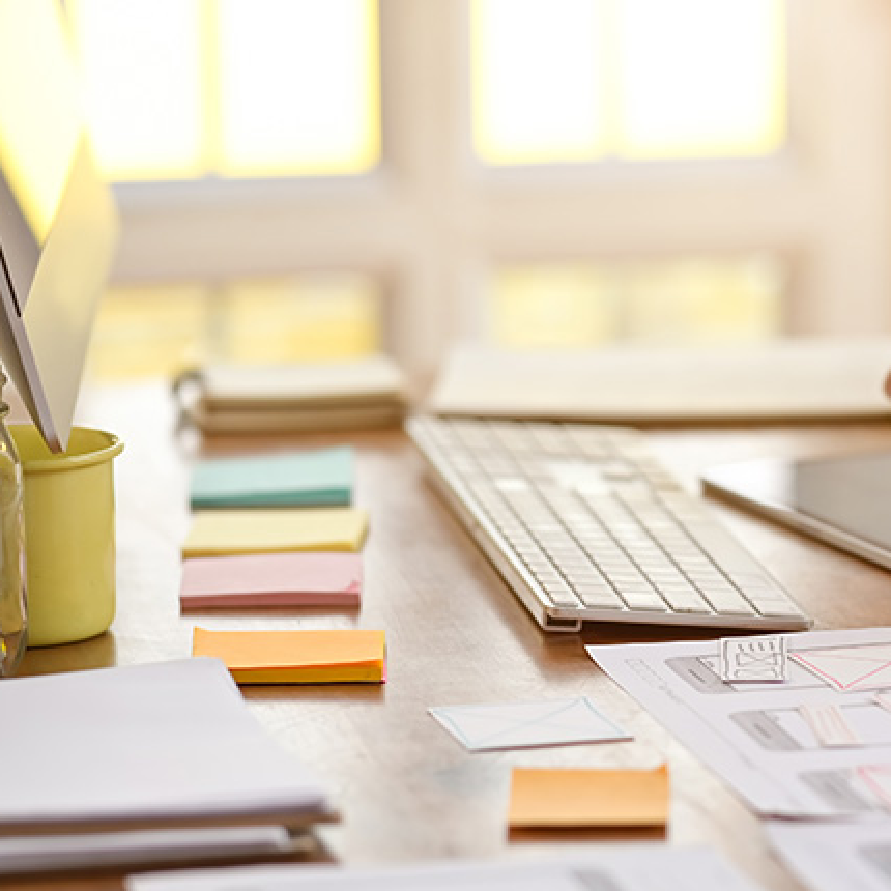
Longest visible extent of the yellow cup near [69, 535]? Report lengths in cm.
8 cm
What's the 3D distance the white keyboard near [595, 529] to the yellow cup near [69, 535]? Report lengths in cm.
24 cm
